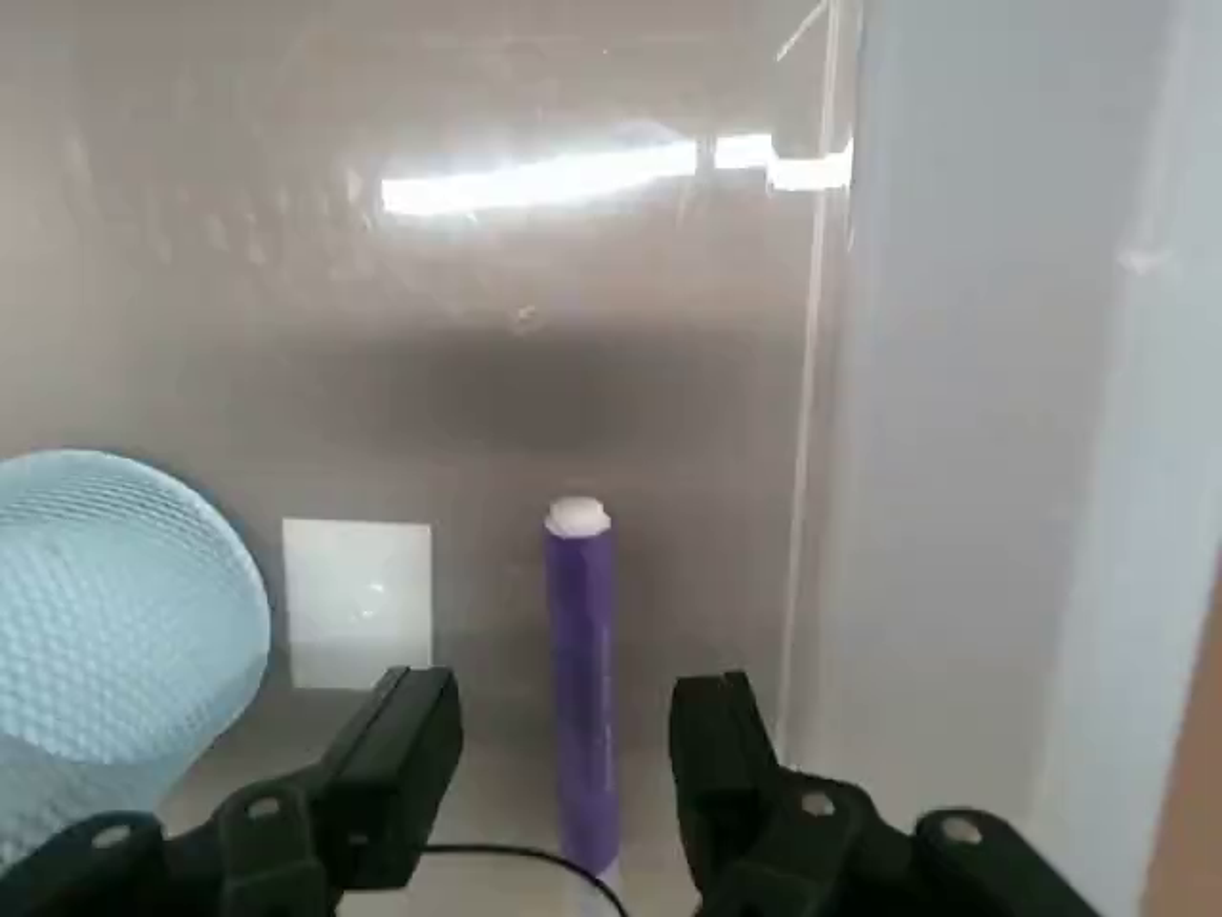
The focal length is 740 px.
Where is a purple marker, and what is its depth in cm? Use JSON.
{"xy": [577, 667], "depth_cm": 18.3}
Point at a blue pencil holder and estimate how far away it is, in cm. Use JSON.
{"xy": [113, 631], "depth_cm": 12.9}
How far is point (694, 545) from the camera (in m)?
0.183
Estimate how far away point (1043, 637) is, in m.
0.193
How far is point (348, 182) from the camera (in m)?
0.159
